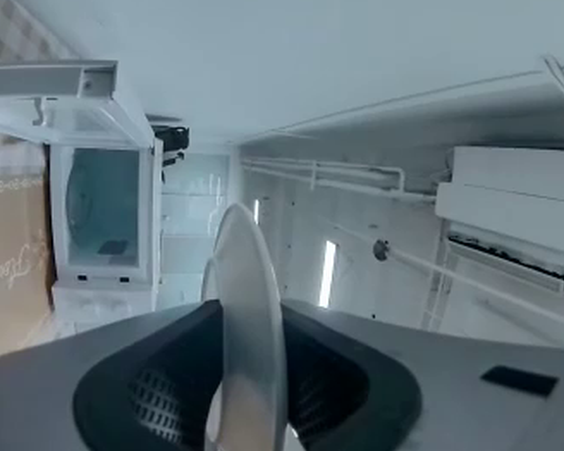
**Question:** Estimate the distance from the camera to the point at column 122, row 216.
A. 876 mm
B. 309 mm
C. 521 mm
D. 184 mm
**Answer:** C. 521 mm

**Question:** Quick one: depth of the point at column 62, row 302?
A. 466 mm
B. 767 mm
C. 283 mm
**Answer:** A. 466 mm

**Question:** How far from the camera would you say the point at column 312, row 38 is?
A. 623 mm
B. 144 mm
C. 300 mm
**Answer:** A. 623 mm

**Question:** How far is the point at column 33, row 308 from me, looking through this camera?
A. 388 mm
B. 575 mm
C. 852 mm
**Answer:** A. 388 mm

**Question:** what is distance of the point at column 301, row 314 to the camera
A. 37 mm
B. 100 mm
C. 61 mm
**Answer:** B. 100 mm

